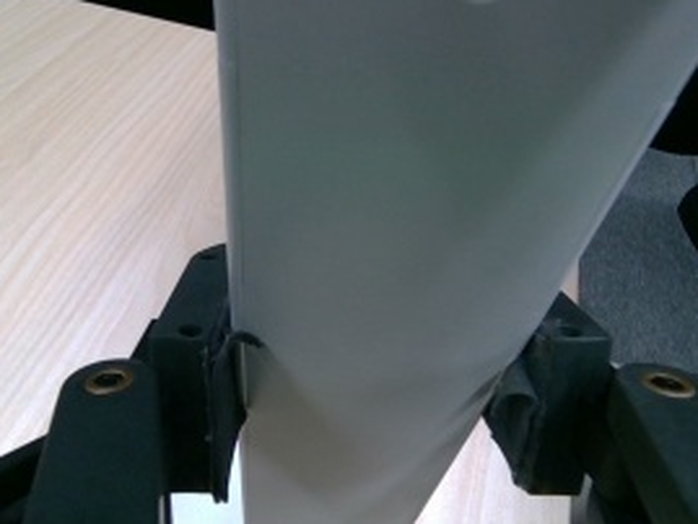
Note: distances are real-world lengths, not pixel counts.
Let me check the distance from the spot at pixel (561, 330) to the spot at pixel (491, 400). Use a full sentence. -> The distance separating the spot at pixel (561, 330) and the spot at pixel (491, 400) is roughly 18 millimeters.
Let me check the distance from the spot at pixel (265, 522) to the spot at pixel (144, 128). Use a full sentence. -> The distance separating the spot at pixel (265, 522) and the spot at pixel (144, 128) is roughly 385 millimeters.
Let me check the distance from the spot at pixel (268, 444) to the spot at pixel (63, 73). Use a full sentence. -> The distance separating the spot at pixel (268, 444) and the spot at pixel (63, 73) is roughly 496 millimeters.
I want to know how far the spot at pixel (491, 400) is from the camera. Use a full sentence. -> The distance between the lens and the spot at pixel (491, 400) is 96 millimeters.
Guess how far the spot at pixel (268, 444) is from the lens. Use a full sentence. -> The spot at pixel (268, 444) is at a depth of 105 millimeters.
What distance separates the spot at pixel (561, 330) from the camera? Use a full sentence. -> The depth at the spot at pixel (561, 330) is 86 millimeters.
distance camera the spot at pixel (63, 73)
Use a full sentence. -> The range from the camera to the spot at pixel (63, 73) is 487 millimeters.
